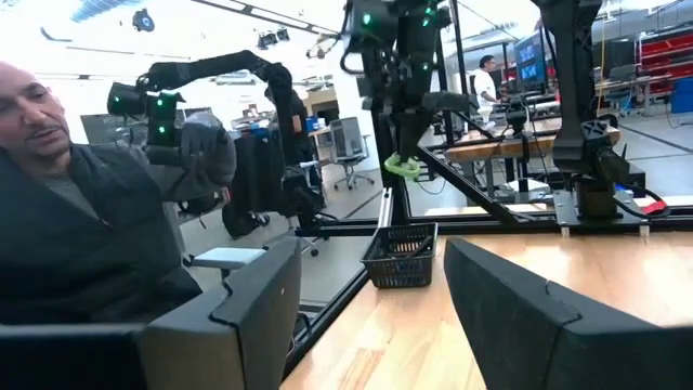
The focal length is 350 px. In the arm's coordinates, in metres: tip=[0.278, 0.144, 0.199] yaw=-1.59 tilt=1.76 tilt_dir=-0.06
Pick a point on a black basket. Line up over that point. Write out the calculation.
Black basket: at (397, 260)
Where the gripper would land: below the picture
Error right in the picture ≈ 0.039 m
Error up in the picture ≈ 0.386 m
Picture right, in the arm's axes = (cos(yaw), sin(yaw)) = (cos(-1.59), sin(-1.59)) = (-0.019, -1.000)
Picture up, in the arm's axes = (-sin(yaw), cos(yaw)) = (1.000, -0.019)
Move = error right × picture right + error up × picture up = 0.039 × (-0.019, -1.000) + 0.386 × (1.000, -0.019) = (0.385, -0.046) m
Target = tip + move = (0.278, 0.144) + (0.385, -0.046) = (0.663, 0.098) m
Length of the move = √(0.385² + (-0.046)²) = 0.388 m
Already lined up (within 0.02 m)? 0.388 ≥ 0.02, so no
